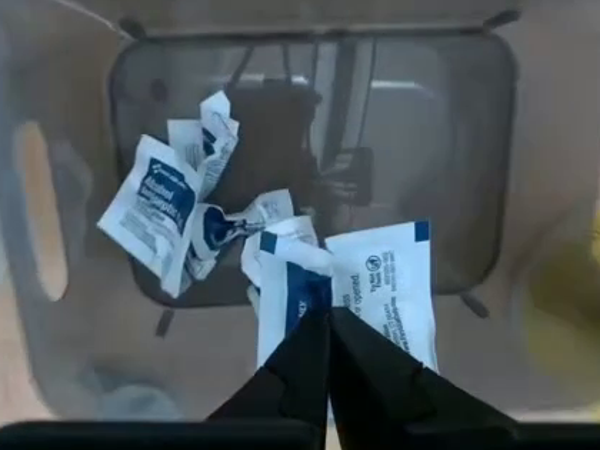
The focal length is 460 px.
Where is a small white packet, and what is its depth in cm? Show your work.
Location: (145, 222)
Endpoints: (138, 260), (187, 165)
Size in the image = sqrt((187 - 138)^2 + (260 - 165)^2) = 107 px
True size: about 4.3 cm
Depth = focal length * true size / size in the image = 460 * 4.3 / 107 = 18.5 cm
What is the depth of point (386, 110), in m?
0.199
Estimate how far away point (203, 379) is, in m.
0.232
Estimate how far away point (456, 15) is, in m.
0.190
